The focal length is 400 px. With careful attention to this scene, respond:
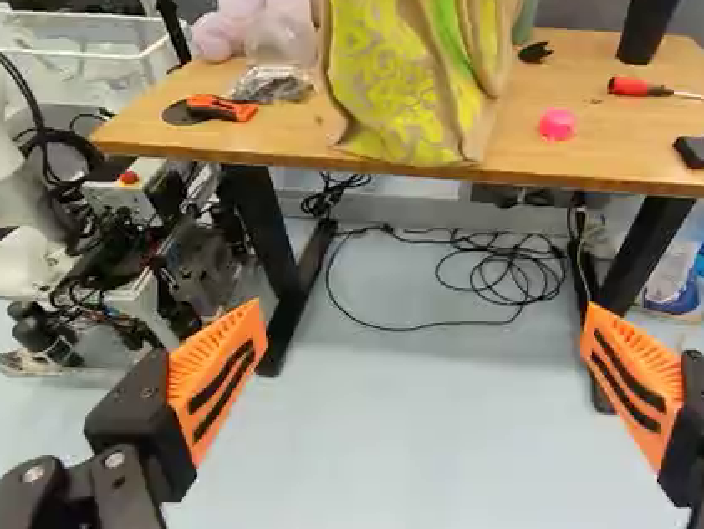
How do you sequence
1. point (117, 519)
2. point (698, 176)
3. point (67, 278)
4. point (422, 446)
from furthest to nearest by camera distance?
point (422, 446), point (67, 278), point (698, 176), point (117, 519)

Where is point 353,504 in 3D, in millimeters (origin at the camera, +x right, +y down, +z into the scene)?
(11, 507, 902)

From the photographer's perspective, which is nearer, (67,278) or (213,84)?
(213,84)

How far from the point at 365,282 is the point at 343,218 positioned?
0.970ft

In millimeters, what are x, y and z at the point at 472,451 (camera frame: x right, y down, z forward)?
(282, 433, 930)

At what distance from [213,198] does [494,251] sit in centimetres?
87.9

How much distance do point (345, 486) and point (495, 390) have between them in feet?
1.37

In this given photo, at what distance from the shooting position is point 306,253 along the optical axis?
1337mm

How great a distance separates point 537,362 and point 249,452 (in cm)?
74.6

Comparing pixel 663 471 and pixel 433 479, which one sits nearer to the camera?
pixel 663 471

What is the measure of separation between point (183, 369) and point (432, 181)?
4.036 feet

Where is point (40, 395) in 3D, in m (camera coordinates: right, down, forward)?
(-0.781, 0.330, 1.191)

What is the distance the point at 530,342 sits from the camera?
108.4 centimetres

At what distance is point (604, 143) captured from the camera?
52.2 cm

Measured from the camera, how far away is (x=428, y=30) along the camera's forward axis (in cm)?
41.4

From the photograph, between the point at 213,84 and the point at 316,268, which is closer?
the point at 213,84

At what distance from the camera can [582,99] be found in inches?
24.02

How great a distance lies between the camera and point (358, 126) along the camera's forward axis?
0.50m

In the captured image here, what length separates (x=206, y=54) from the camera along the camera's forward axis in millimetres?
786

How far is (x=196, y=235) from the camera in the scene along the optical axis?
1.00 meters

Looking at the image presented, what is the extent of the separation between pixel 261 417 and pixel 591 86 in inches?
40.59

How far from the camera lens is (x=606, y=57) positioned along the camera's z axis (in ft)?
2.37

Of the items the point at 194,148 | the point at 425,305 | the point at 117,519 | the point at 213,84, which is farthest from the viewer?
the point at 425,305
